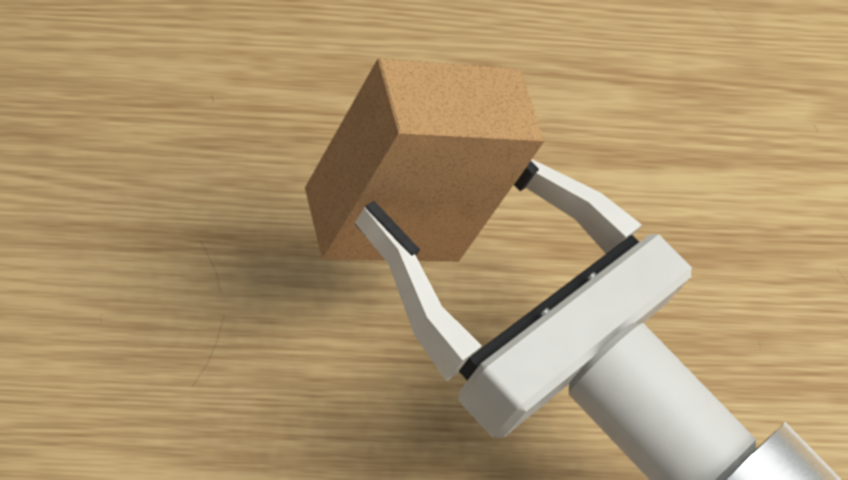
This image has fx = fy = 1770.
Give me the depth of the box at (424, 157).

28.8 inches

what is distance of pixel (508, 312) to the camera

34.1 inches

Give the depth of pixel (623, 333) relative to the camera.

28.8 inches

Say the depth of pixel (510, 204).

35.5 inches

how far away is pixel (508, 337) from the camera in this shot

28.6 inches

